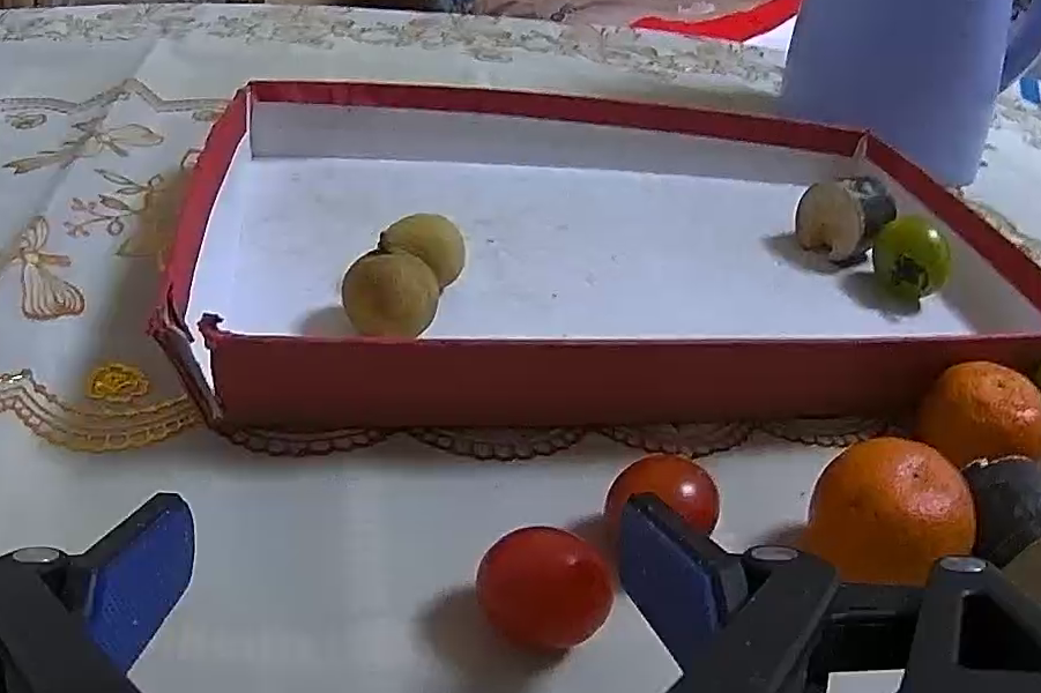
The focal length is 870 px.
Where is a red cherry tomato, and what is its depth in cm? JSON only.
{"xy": [545, 588], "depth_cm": 16.0}
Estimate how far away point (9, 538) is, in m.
0.17
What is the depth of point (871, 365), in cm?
22.7
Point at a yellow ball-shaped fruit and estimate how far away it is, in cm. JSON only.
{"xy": [392, 296], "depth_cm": 24.5}
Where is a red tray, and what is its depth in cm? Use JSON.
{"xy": [636, 280], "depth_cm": 30.6}
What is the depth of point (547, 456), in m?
0.22
